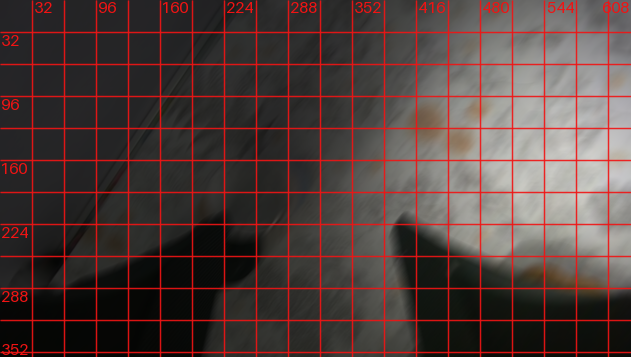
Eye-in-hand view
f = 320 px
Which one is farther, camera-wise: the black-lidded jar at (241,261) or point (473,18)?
Point (473,18)
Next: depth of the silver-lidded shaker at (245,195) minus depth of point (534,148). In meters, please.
-0.113 m
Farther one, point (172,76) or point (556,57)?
Point (172,76)
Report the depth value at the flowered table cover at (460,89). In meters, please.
0.339 m
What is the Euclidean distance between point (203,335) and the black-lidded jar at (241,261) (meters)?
0.158 m
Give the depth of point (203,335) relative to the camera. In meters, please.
0.114 m
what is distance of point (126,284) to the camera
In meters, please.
0.072 m
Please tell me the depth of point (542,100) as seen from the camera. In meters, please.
0.329 m
